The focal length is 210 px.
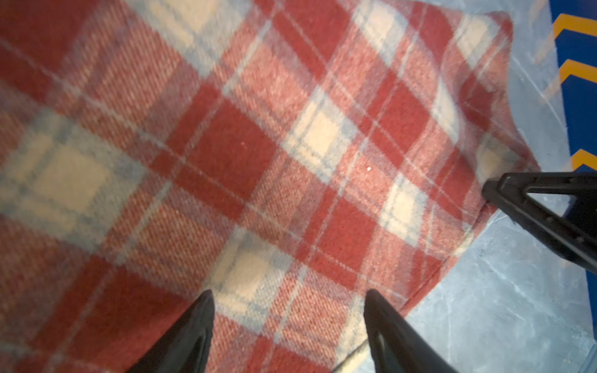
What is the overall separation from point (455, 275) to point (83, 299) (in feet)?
0.98

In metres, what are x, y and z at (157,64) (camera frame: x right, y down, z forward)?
(-0.061, -0.051, 0.095)

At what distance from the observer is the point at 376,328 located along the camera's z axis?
8.5cm

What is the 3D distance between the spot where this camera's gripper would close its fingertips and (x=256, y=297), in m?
0.04

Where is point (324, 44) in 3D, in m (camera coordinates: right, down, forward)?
(0.020, -0.078, 0.126)

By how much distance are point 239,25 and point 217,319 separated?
145 mm

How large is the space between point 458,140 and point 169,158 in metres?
0.22

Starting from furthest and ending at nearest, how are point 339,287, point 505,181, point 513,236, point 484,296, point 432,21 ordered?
point 513,236 > point 484,296 > point 505,181 > point 432,21 > point 339,287

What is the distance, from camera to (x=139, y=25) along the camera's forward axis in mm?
90

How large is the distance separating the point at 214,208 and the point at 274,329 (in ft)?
0.26

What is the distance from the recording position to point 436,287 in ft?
0.68

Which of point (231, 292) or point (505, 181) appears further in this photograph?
point (505, 181)

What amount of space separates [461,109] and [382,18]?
0.368 feet

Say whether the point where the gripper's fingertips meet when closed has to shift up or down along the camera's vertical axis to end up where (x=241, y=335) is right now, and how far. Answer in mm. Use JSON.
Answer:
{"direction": "down", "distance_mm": 30}

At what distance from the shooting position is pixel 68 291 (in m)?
0.09

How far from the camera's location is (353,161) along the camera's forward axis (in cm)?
14.5

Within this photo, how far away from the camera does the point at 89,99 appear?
8.8 centimetres

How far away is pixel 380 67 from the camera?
5.74 inches

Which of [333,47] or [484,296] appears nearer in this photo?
[333,47]

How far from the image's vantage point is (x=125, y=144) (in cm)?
9.6

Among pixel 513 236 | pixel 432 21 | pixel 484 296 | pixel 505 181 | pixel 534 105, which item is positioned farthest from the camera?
pixel 534 105

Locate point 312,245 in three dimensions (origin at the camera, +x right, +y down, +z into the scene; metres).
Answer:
(0.014, 0.038, 0.136)

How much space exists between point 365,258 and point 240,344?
0.09 m

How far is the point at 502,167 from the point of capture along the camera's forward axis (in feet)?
0.69

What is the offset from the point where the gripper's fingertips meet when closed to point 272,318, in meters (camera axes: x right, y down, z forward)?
(-0.010, 0.026, 0.032)

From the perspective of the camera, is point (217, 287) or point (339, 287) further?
point (339, 287)

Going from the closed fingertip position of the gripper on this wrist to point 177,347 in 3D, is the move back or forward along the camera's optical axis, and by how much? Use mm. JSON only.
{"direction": "back", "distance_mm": 31}
